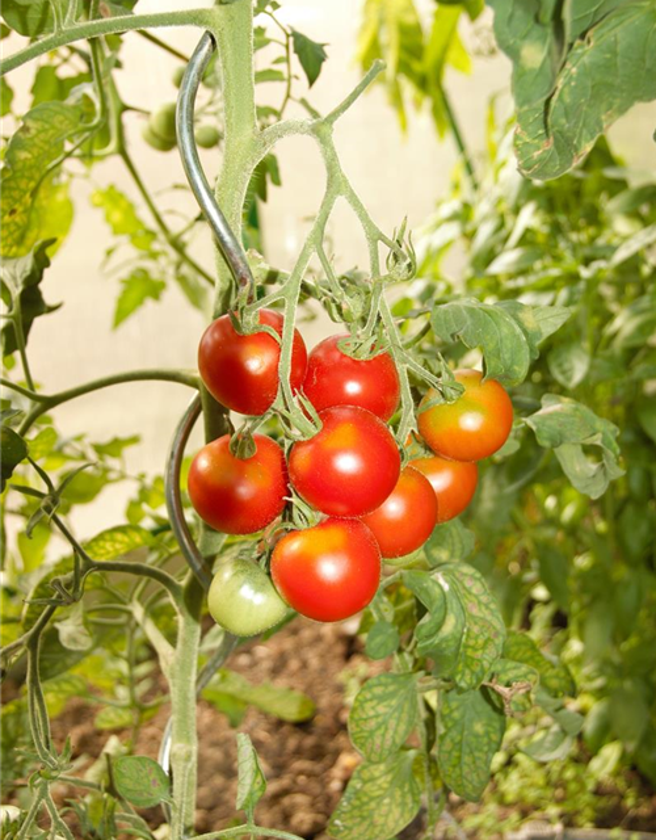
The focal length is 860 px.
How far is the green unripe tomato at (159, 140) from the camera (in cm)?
74.6
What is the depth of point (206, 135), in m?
0.750
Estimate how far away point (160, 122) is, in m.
0.706
